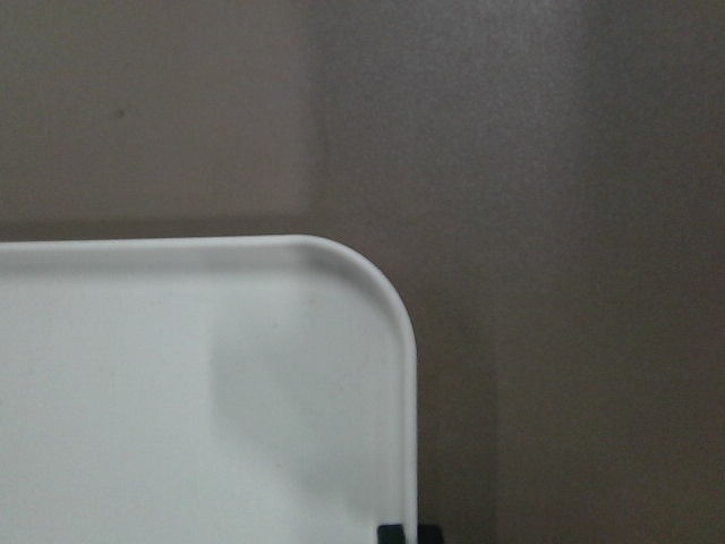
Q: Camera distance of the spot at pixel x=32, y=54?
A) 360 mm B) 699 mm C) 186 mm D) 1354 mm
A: C) 186 mm
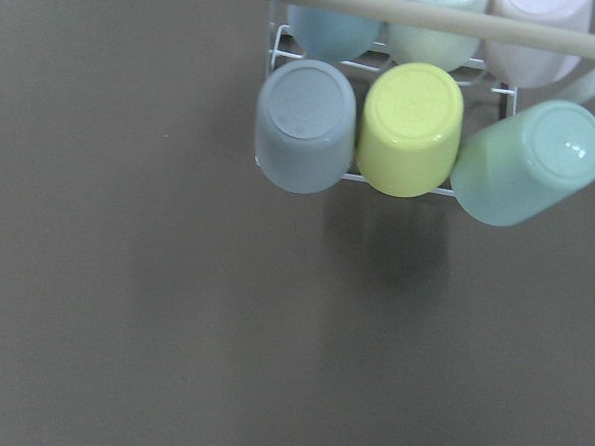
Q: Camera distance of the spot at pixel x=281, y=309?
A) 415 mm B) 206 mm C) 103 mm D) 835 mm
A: A) 415 mm
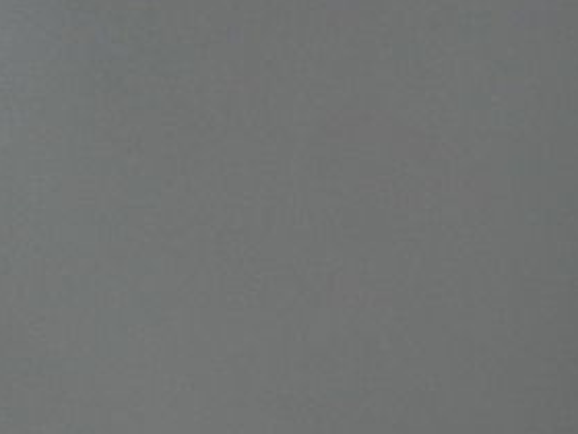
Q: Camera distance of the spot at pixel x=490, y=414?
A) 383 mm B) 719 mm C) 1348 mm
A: A) 383 mm
